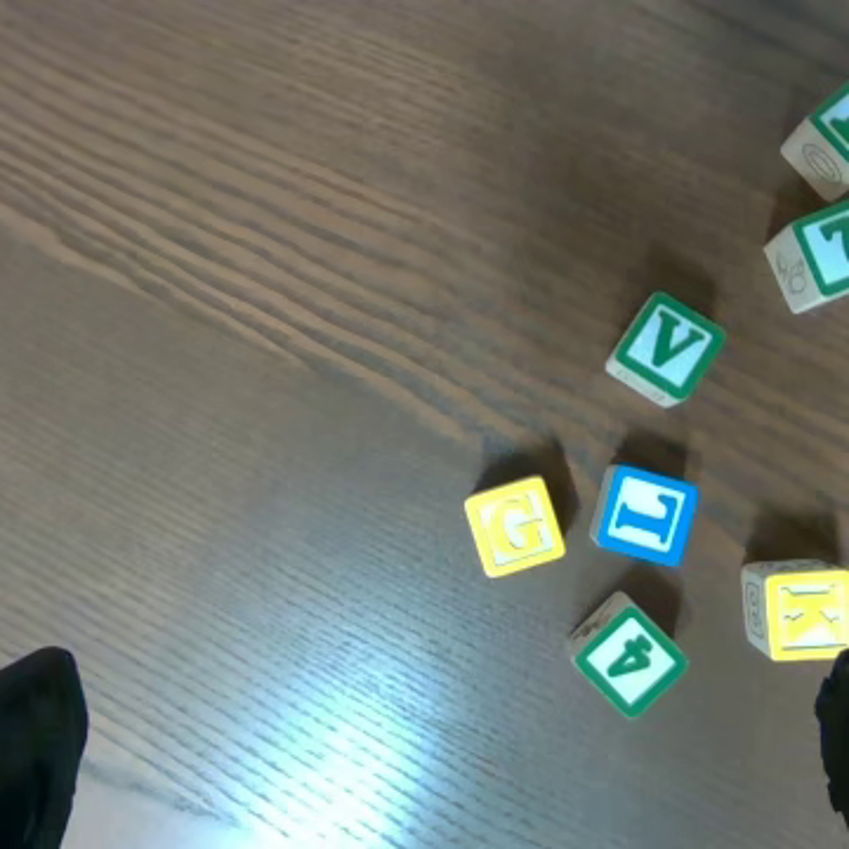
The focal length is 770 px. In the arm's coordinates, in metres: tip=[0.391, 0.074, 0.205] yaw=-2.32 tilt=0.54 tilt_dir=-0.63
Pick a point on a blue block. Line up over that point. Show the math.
Blue block: pixel (645, 510)
Spot straight below the gripper: (475, 558)
Offset right in the picture ≈ 0.059 m
Offset up in the picture ≈ 0.018 m
Picture right, in the arm's axes = (cos(yaw), sin(yaw)) = (cos(-2.32), sin(-2.32)) = (-0.681, -0.732)
Picture up, in the arm's axes = (-sin(yaw), cos(yaw)) = (0.732, -0.681)
Move = offset right · picture right + offset up · picture up = 0.059 · (-0.681, -0.732) + 0.018 · (0.732, -0.681) = (-0.027, -0.055) m
Goal = tip + move = (0.391, 0.074) + (-0.027, -0.055) = (0.364, 0.019) m
Length of the move = √((-0.027)² + (-0.055)²) = 0.061 m
Lined up before moving (within 0.02 m)? 0.061 ≥ 0.02, so no
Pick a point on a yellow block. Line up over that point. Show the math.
Yellow block: pixel (510, 510)
Spot straight below the gripper: (475, 558)
Offset right in the picture ≈ 0.012 m
Offset up in the picture ≈ 0.018 m
Picture right, in the arm's axes = (cos(yaw), sin(yaw)) = (cos(-2.32), sin(-2.32)) = (-0.681, -0.732)
Picture up, in the arm's axes = (-sin(yaw), cos(yaw)) = (0.732, -0.681)
Move = offset right · picture right + offset up · picture up = 0.012 · (-0.681, -0.732) + 0.018 · (0.732, -0.681) = (0.005, -0.021) m
Goal = tip + move = (0.391, 0.074) + (0.005, -0.021) = (0.396, 0.053) m
Length of the move = √(0.005² + (-0.021)²) = 0.022 m
Lined up before moving (within 0.02 m)? 0.022 ≥ 0.02, so no
